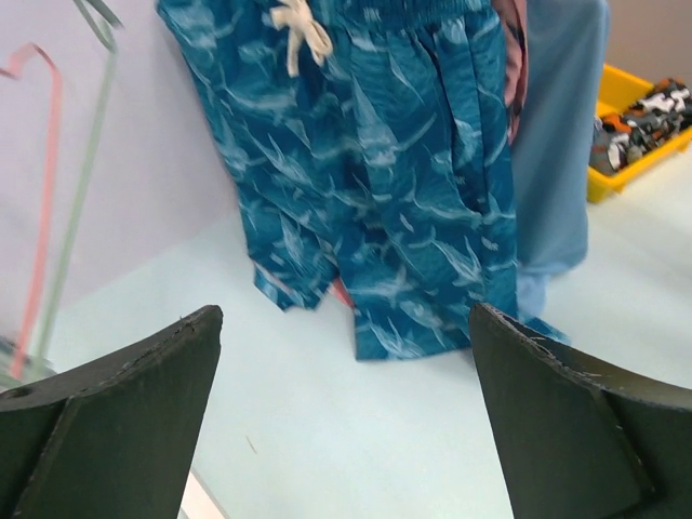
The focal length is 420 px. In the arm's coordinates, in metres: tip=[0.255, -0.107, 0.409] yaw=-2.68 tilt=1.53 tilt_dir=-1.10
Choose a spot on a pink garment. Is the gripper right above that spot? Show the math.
Pink garment: at (515, 87)
Where the gripper would land: (402, 493)
Offset right in the picture ≈ 0.127 m
Offset up in the picture ≈ 0.243 m
Picture right, in the arm's axes = (cos(yaw), sin(yaw)) = (cos(-2.68), sin(-2.68)) = (-0.895, -0.445)
Picture up, in the arm's axes = (-sin(yaw), cos(yaw)) = (0.445, -0.895)
Move = offset right · picture right + offset up · picture up = 0.127 · (-0.895, -0.445) + 0.243 · (0.445, -0.895) = (-0.006, -0.274) m
Goal = tip + move = (0.255, -0.107) + (-0.006, -0.274) = (0.249, -0.381) m
Length of the move = √((-0.006)² + (-0.274)²) = 0.274 m
Lined up (within 0.02 m)? 0.274 ≥ 0.02, so no
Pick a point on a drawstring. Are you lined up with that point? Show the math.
Drawstring: at (294, 16)
Where the gripper would land: (402, 493)
Offset right in the picture ≈ -0.048 m
Offset up in the picture ≈ 0.307 m
Picture right, in the arm's axes = (cos(yaw), sin(yaw)) = (cos(-2.68), sin(-2.68)) = (-0.895, -0.445)
Picture up, in the arm's axes = (-sin(yaw), cos(yaw)) = (0.445, -0.895)
Move = offset right · picture right + offset up · picture up = -0.048 · (-0.895, -0.445) + 0.307 · (0.445, -0.895) = (0.180, -0.253) m
Goal = tip + move = (0.255, -0.107) + (0.180, -0.253) = (0.435, -0.360) m
Length of the move = √(0.180² + (-0.253)²) = 0.310 m
Lined up (within 0.02 m)? 0.310 ≥ 0.02, so no
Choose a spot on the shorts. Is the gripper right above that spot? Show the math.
Shorts: at (404, 97)
Where the gripper would land: (402, 493)
Offset right in the picture ≈ 0.038 m
Offset up in the picture ≈ 0.230 m
Picture right, in the arm's axes = (cos(yaw), sin(yaw)) = (cos(-2.68), sin(-2.68)) = (-0.895, -0.445)
Picture up, in the arm's axes = (-sin(yaw), cos(yaw)) = (0.445, -0.895)
Move = offset right · picture right + offset up · picture up = 0.038 · (-0.895, -0.445) + 0.230 · (0.445, -0.895) = (0.068, -0.223) m
Goal = tip + move = (0.255, -0.107) + (0.068, -0.223) = (0.323, -0.330) m
Length of the move = √(0.068² + (-0.223)²) = 0.233 m
Lined up (within 0.02 m)? 0.233 ≥ 0.02, so no
